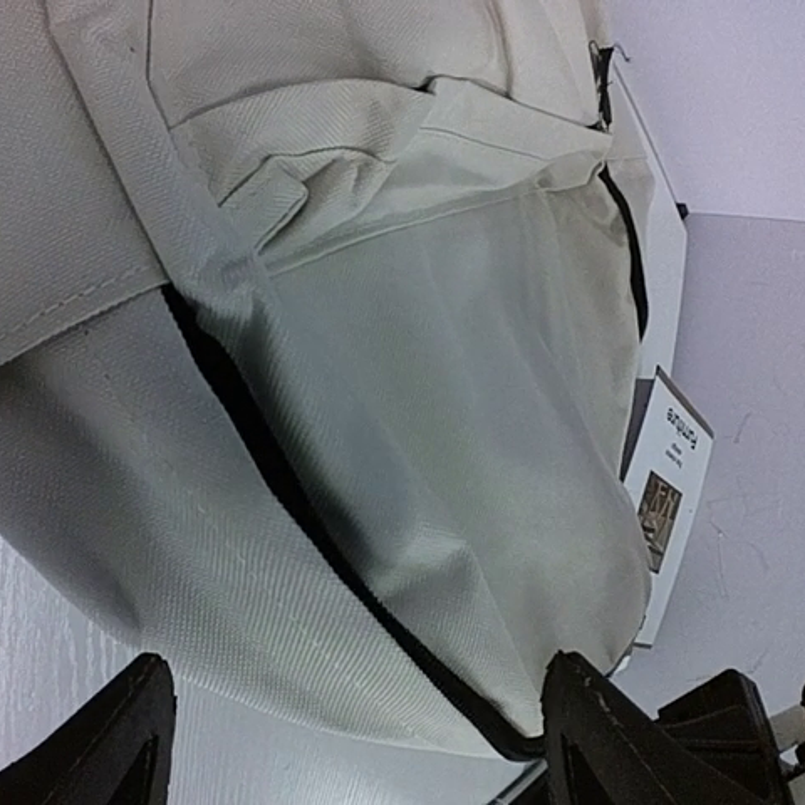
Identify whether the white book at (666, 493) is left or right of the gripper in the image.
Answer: right
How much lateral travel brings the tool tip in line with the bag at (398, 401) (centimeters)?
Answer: right: 0.8
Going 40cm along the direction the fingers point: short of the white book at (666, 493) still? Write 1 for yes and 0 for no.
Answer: 0
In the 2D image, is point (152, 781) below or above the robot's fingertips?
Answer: below
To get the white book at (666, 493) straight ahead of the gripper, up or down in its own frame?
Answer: down
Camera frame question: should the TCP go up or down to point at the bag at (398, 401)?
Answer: up
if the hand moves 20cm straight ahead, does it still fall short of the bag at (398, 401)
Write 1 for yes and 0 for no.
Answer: 0
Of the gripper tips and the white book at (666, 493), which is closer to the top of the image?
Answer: the white book at (666, 493)
